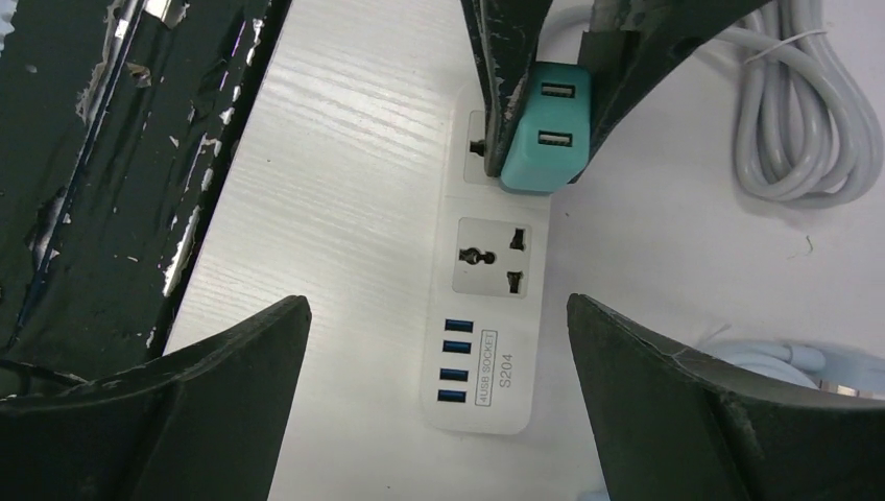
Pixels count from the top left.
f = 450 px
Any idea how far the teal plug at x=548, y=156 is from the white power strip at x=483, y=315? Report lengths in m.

0.079

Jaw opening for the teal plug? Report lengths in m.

0.026

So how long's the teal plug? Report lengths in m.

0.049

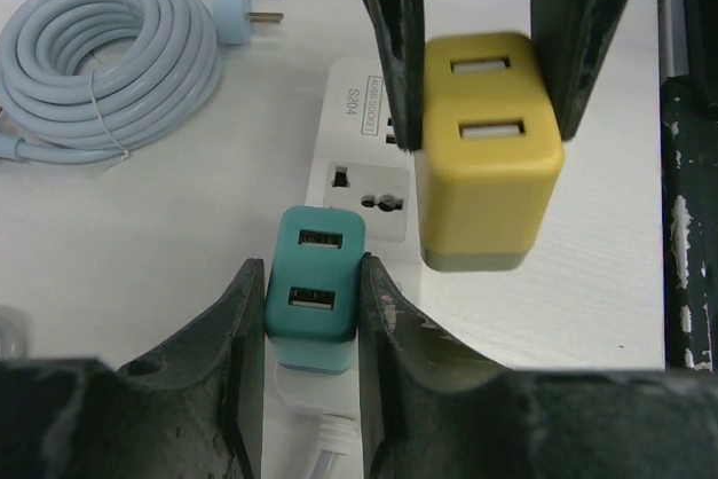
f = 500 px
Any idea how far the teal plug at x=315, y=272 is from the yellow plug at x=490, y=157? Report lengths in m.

0.062

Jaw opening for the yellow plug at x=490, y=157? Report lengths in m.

0.026

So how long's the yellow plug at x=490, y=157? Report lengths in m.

0.054

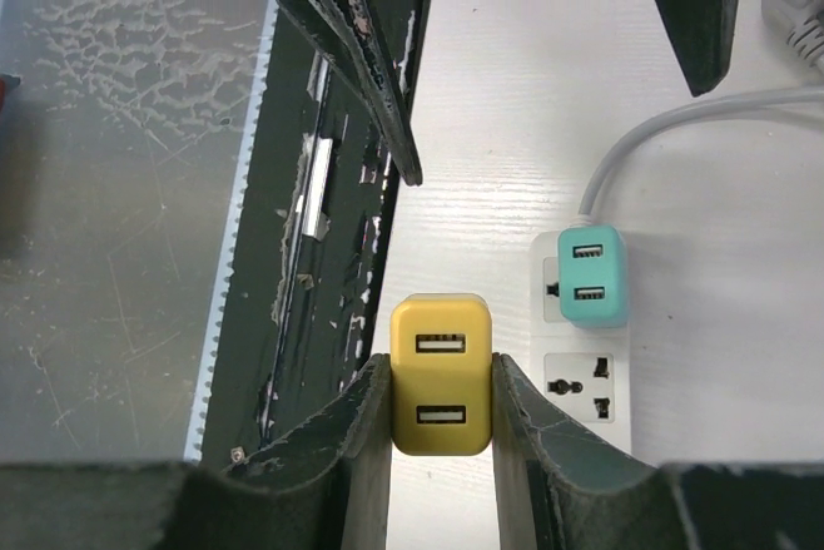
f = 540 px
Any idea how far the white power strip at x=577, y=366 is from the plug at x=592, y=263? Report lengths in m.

0.064

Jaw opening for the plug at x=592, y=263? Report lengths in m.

0.028

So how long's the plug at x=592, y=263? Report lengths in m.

0.043

